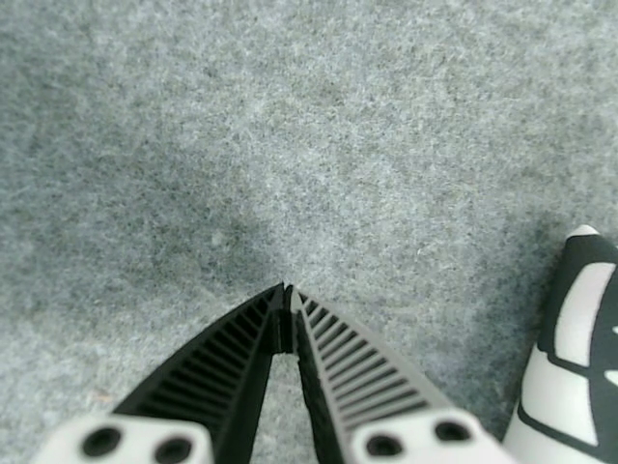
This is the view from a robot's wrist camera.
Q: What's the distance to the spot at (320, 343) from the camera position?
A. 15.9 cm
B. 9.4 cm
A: B.
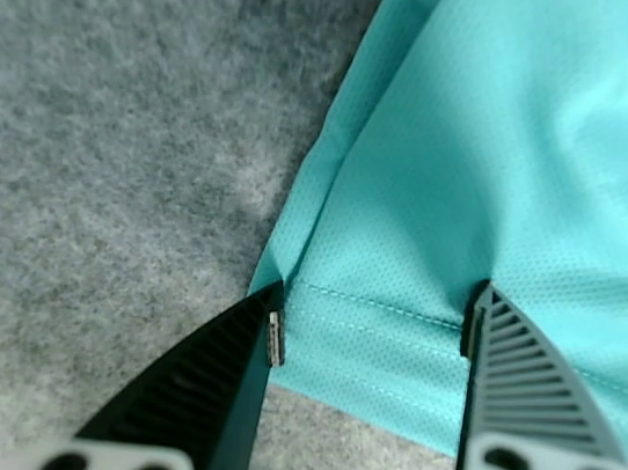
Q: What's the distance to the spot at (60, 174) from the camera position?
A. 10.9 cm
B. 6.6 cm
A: A.
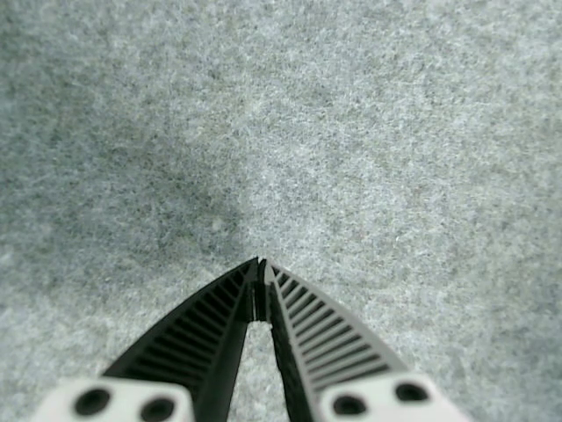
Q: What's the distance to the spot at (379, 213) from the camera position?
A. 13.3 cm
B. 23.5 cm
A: A.
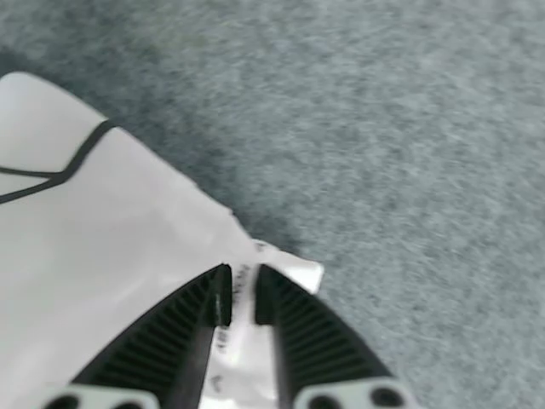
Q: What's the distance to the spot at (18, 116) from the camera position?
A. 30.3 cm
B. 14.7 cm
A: B.
